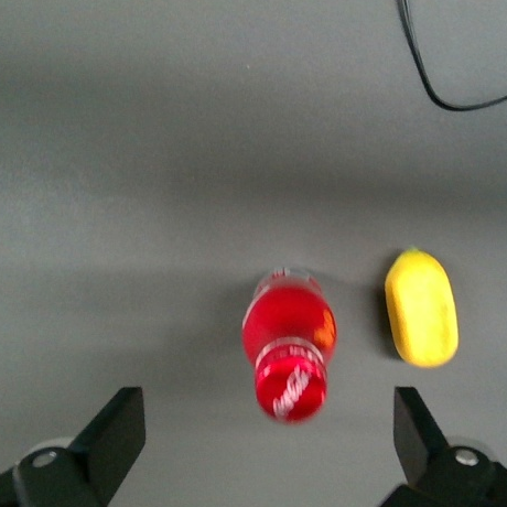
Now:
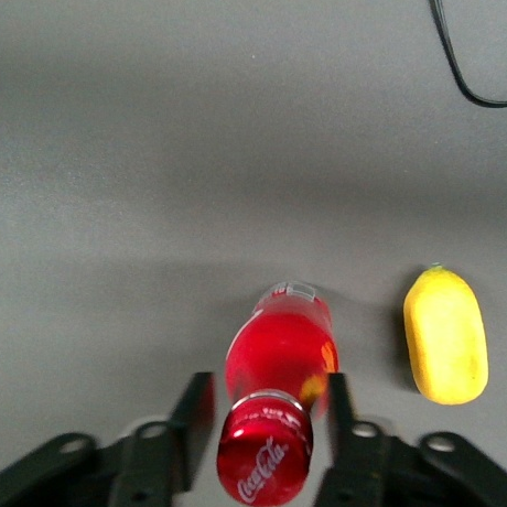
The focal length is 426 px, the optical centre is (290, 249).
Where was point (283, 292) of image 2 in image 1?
[282, 274]
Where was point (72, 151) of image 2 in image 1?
[82, 152]
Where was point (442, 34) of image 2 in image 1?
[413, 48]
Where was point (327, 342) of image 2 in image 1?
[326, 309]
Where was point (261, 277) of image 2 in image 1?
[259, 263]
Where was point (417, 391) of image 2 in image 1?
[398, 357]
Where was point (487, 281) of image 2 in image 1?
[456, 262]
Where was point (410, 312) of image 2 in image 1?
[391, 287]
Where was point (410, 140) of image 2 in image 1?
[387, 140]
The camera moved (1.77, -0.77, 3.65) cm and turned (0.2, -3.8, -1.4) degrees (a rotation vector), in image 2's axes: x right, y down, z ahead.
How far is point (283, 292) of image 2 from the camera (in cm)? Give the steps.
Same point in image 1: (282, 274)
Lens distortion: small
Without the rotation = (282, 274) rotated by (-0.2, 3.8, 1.4) degrees = (310, 276)
Disparity in x = 310 - 283 = 27 px
Pixels from centre = 310 - 290 = 20 px
Depth = (focal length · move right - pixels from centre · move ahead) / disparity = (426 · 1.77 - 20 · 3.65) / 27 = (754.02 - 73) / 27 = 681.02 / 27 = 25.2 cm
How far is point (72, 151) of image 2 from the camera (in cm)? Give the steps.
Same point in image 1: (82, 152)
Lens distortion: small
Without the rotation = (82, 152) rotated by (-0.2, 3.8, 1.4) degrees = (118, 152)
Disparity in x = 118 - 72 = 46 px
Pixels from centre = 118 - 290 = -172 px
Depth = (focal length · move right - pixels from centre · move ahead) / disparity = (426 · 1.77 - (-172) · 3.65) / 46 = (754.02 - (-627.8)) / 46 = 1381.82 / 46 = 30.0 cm
